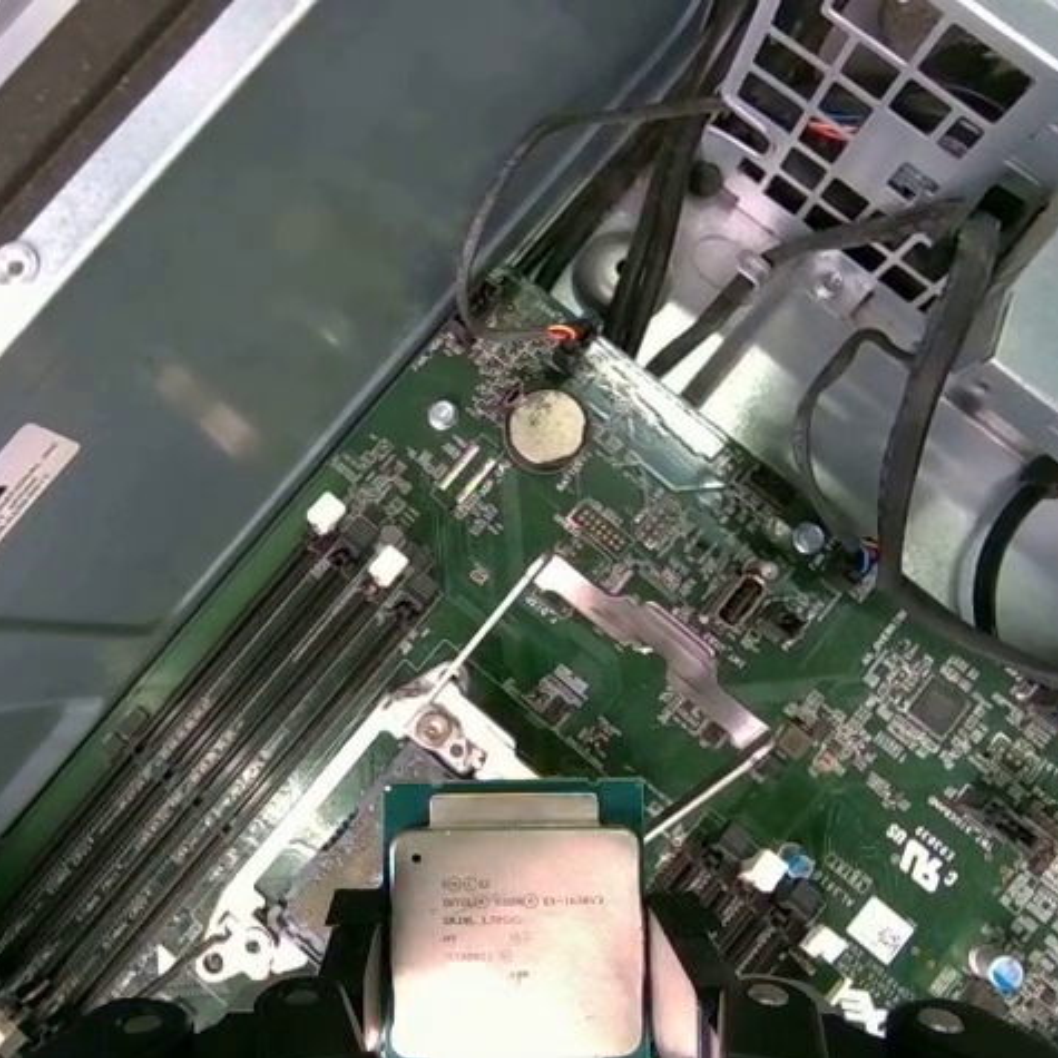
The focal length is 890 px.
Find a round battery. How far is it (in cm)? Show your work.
Pixel: (544, 426)
Opposite edges: (545, 388), (545, 471)
Apparent span = 471 - 388 = 83 px
True span: about 2.1 cm
Depth = focal length * true span / apparent span = 890 * 2.1 / 83 = 22.5 cm
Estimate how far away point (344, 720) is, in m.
0.23
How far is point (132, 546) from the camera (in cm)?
17.9
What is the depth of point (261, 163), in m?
0.12
